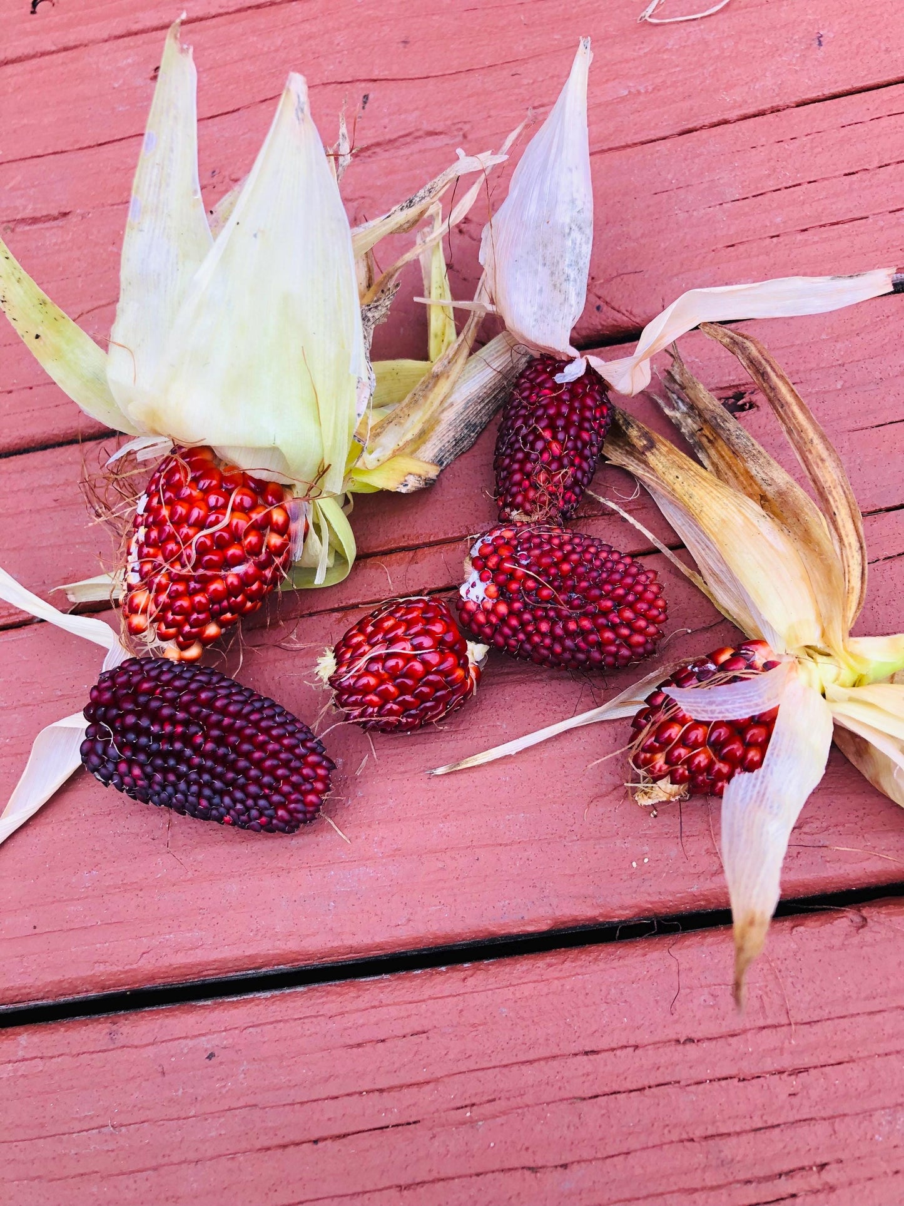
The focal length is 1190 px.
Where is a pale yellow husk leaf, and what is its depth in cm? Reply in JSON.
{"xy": [271, 322], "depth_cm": 28.1}
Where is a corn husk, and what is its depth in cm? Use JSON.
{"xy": [545, 226], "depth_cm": 30.5}
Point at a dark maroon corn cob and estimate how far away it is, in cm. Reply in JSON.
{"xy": [204, 746], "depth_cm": 29.3}
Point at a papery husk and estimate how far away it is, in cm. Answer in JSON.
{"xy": [158, 234], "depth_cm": 28.9}
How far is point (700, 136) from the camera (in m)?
0.363
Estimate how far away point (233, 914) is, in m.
0.319
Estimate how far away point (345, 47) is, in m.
0.384
